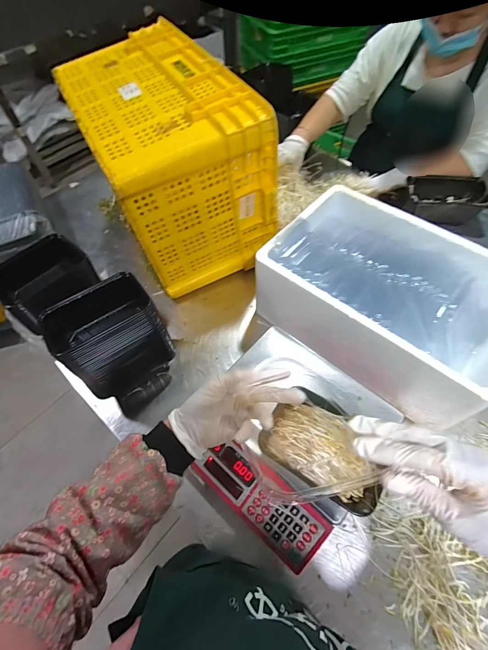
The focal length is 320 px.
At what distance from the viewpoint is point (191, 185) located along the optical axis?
619 millimetres

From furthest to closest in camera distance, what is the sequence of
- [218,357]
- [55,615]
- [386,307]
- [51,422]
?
[51,422] > [218,357] > [386,307] > [55,615]

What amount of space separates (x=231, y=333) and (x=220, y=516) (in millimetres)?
383

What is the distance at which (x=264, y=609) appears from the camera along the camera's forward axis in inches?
13.04

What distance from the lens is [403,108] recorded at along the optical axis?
917 millimetres

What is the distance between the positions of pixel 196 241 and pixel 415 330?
518 millimetres

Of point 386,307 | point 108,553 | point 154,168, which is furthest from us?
point 386,307

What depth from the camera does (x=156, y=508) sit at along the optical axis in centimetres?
35.9

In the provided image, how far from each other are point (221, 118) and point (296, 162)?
0.405 metres

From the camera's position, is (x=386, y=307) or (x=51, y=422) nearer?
(x=386, y=307)

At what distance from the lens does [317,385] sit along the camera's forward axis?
59.7cm

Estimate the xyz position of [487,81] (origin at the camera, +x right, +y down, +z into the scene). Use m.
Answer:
(0.614, -0.614, 0.801)

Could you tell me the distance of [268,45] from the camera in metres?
1.602

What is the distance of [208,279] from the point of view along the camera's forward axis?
85.3cm

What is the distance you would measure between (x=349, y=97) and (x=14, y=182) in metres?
1.039

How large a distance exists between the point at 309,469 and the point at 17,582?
0.340 metres

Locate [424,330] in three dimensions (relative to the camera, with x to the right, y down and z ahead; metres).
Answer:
(0.375, 0.011, 0.664)

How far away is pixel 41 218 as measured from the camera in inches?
34.54

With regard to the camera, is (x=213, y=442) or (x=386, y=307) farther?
(x=386, y=307)

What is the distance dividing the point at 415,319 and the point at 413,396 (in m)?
0.162

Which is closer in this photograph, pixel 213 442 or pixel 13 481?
pixel 213 442

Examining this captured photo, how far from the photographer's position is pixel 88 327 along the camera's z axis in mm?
628

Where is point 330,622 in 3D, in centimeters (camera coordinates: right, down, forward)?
(13.4, 46.0, 49.1)
